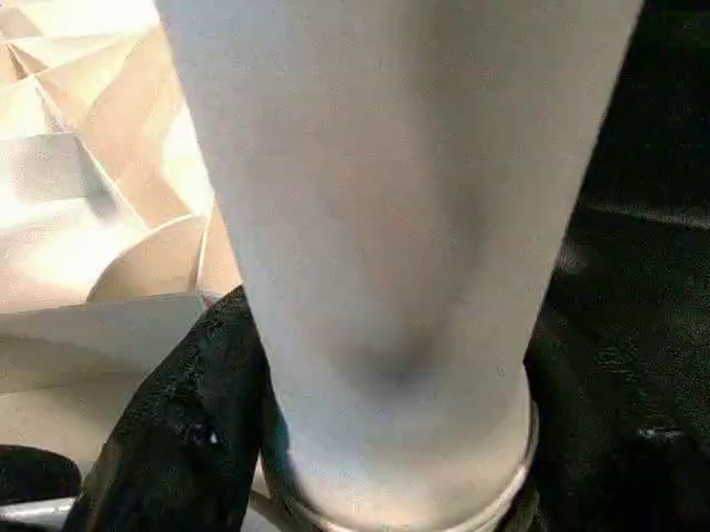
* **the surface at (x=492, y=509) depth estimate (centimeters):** 7.5
